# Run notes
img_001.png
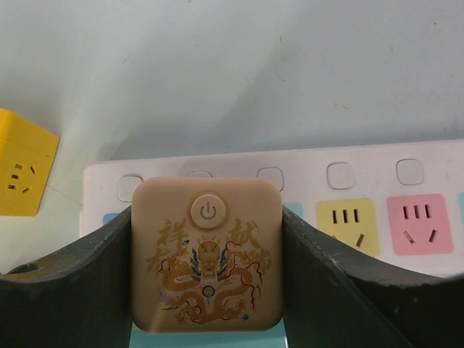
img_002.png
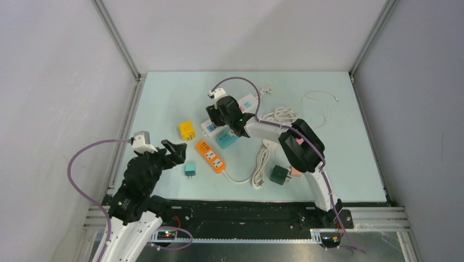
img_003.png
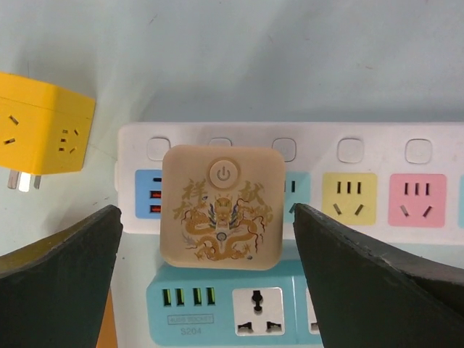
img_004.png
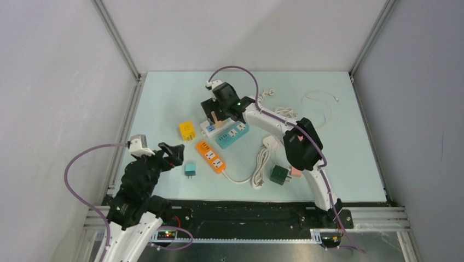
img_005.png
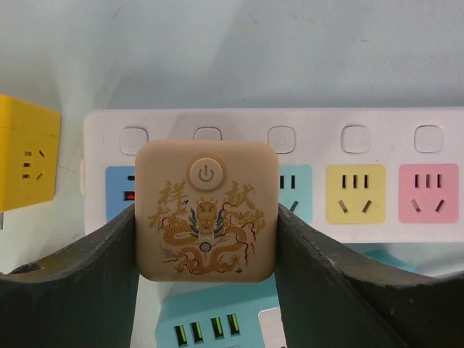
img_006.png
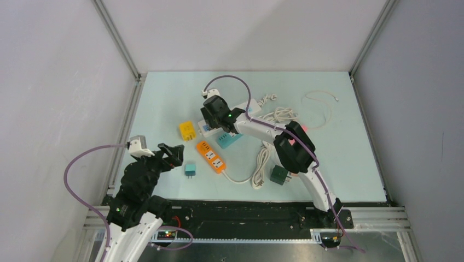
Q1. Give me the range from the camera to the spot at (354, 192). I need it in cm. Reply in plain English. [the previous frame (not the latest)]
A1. The distance between the lens and the spot at (354, 192) is 18.2 cm.

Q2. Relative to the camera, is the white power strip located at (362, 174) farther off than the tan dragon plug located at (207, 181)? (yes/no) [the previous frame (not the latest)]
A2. yes

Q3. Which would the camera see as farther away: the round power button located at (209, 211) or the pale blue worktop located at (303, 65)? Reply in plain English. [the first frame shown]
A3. Between the round power button located at (209, 211) and the pale blue worktop located at (303, 65), the greater distance from the camera belongs to the pale blue worktop.

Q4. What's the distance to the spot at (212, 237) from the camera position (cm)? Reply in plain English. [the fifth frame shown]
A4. The estimated depth of the spot at (212, 237) from the camera is 11.8 cm.

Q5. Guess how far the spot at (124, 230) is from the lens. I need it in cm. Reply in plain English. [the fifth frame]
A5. The camera sees the spot at (124, 230) at a depth of 10.7 cm.

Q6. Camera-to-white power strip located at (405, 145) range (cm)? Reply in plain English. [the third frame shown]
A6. From where the picture was taken, the white power strip located at (405, 145) is about 20.5 cm away.

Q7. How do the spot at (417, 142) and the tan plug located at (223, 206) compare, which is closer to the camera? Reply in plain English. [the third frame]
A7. Depth-wise, of the spot at (417, 142) and the tan plug located at (223, 206), the nearer is the tan plug located at (223, 206).

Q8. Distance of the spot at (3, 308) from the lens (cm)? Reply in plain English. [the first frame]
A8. Measured from the camera, the spot at (3, 308) is 4.7 cm away.

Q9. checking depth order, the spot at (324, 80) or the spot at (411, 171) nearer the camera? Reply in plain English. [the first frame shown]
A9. Between the spot at (324, 80) and the spot at (411, 171), the one that comes first in depth is the spot at (411, 171).

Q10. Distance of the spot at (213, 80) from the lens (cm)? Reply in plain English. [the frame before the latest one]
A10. The depth of the spot at (213, 80) is 20.5 cm.

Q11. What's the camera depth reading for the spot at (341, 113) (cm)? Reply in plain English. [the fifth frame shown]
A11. The distance between the camera and the spot at (341, 113) comes out to 18.1 cm.

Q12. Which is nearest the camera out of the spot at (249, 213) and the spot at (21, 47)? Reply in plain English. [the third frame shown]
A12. Between the spot at (249, 213) and the spot at (21, 47), the one more in the foreground is the spot at (249, 213).

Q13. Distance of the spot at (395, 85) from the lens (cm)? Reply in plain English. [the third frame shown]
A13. The distance between the lens and the spot at (395, 85) is 23.3 cm.

